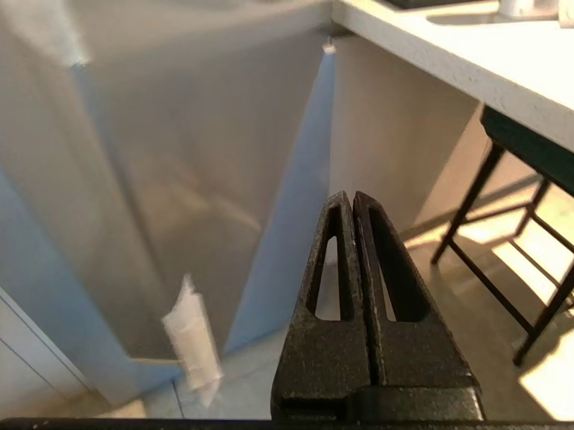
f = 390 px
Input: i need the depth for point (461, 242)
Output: about 136.8 cm
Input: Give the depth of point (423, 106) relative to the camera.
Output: about 95.7 cm
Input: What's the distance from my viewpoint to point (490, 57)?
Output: about 46.8 cm
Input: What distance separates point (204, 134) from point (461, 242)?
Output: about 108.0 cm
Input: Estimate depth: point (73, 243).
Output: about 66.6 cm
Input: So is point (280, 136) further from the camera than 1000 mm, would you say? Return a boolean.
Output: false
